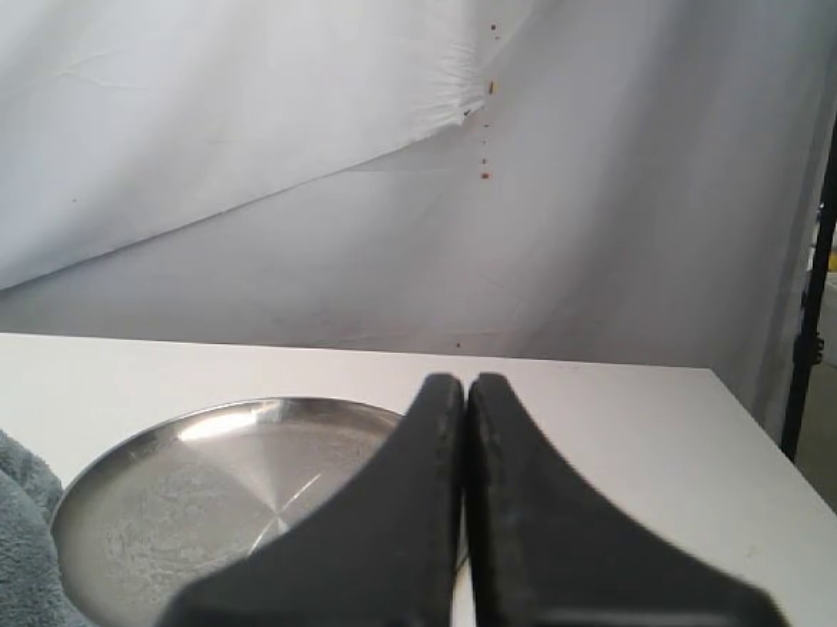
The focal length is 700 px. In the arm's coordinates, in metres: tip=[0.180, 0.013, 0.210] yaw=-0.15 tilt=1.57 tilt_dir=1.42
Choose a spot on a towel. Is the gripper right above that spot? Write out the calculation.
Towel: pixel (20, 563)
Going straight down, the gripper lands: below the image
Gap right in the image ≈ -0.181 m
Gap up in the image ≈ 0.151 m
Image right, in the arm's axes = (cos(yaw), sin(yaw)) = (cos(-0.15), sin(-0.15)) = (0.989, -0.149)
Image up, in the arm's axes = (-sin(yaw), cos(yaw)) = (0.149, 0.989)
Move = gap right × image right + gap up × image up = -0.181 × (0.989, -0.149) + 0.151 × (0.149, 0.989) = (-0.157, 0.176) m
New position = tip + move = (0.180, 0.013) + (-0.157, 0.176) = (0.023, 0.189) m
Length of the move = √((-0.157)² + 0.176²) = 0.236 m
Lined up (within 0.02 m)? 0.236 ≥ 0.02, so no
